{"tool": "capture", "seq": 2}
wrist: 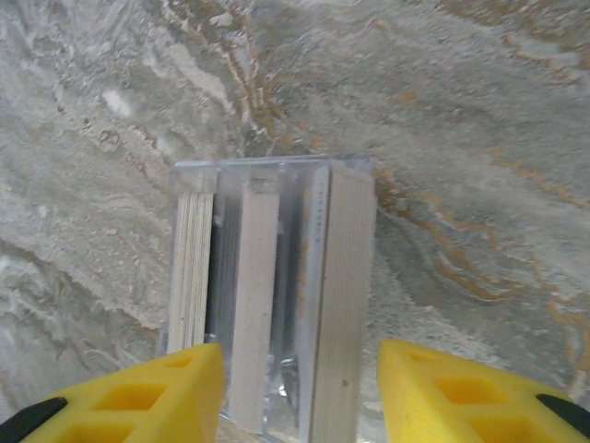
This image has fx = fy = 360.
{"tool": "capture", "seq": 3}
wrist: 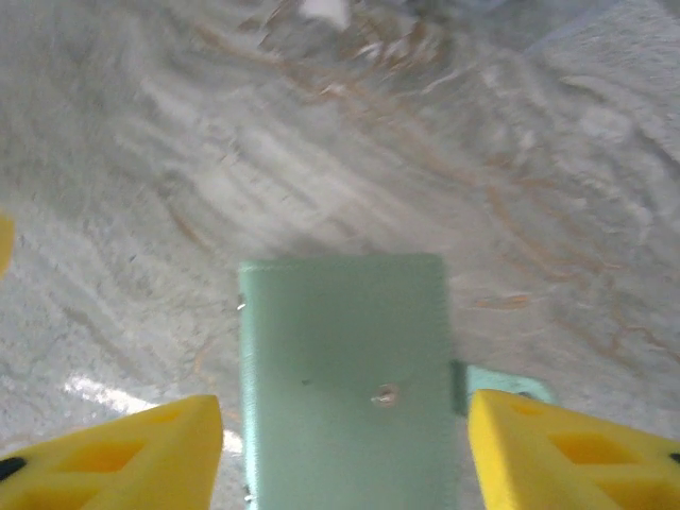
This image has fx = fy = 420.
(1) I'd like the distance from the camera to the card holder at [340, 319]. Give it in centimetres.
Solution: 15.1 cm
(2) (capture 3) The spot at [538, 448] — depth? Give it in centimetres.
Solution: 6.5 cm
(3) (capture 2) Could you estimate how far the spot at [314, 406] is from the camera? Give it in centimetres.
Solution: 10.1 cm
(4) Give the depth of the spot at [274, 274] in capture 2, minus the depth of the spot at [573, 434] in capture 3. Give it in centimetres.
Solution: 5.2 cm
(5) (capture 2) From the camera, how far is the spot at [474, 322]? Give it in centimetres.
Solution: 15.3 cm
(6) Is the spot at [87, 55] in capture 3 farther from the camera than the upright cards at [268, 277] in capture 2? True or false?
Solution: True
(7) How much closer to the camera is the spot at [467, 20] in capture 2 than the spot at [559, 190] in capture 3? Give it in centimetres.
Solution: 2.5 cm
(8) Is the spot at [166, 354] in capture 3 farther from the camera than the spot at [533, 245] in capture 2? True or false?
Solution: True
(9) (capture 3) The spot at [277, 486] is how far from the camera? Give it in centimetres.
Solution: 15.0 cm
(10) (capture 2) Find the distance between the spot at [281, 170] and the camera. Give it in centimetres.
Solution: 13.0 cm
